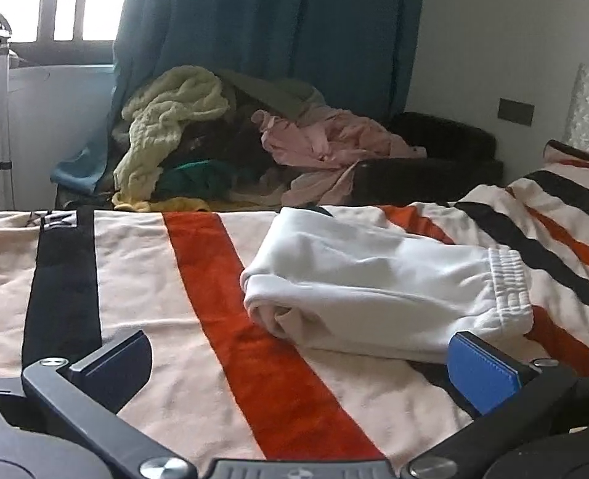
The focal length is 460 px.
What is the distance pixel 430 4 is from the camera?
196.5 cm

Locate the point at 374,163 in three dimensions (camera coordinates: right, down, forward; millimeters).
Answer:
(254, -241, 1435)

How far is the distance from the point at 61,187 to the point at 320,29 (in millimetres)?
1282

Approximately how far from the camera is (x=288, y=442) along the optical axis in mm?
369

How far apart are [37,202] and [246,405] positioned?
155.8 centimetres

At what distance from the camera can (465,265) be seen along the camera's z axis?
0.494 meters

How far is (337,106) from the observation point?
208.5 cm

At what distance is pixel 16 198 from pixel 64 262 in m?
1.210

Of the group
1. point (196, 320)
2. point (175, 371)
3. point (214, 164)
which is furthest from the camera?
point (214, 164)

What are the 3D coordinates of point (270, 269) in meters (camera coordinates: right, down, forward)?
(-0.028, 0.035, 0.527)

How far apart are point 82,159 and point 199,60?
59.6cm

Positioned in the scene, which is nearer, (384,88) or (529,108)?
(529,108)

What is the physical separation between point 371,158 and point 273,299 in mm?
1067

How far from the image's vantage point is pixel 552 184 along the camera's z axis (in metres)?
1.119

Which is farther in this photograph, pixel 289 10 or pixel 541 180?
pixel 289 10

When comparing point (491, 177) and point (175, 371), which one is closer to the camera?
point (175, 371)

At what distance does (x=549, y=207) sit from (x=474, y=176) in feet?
2.002

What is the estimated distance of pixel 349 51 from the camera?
2.006m

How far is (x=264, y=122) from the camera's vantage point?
5.026 feet

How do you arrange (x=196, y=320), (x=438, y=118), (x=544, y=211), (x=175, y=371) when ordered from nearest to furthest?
(x=175, y=371) → (x=196, y=320) → (x=544, y=211) → (x=438, y=118)

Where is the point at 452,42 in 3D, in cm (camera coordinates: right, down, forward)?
(73.0, -90.4, 189.5)

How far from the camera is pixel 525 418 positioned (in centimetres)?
7.2

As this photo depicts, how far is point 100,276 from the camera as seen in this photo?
603 millimetres
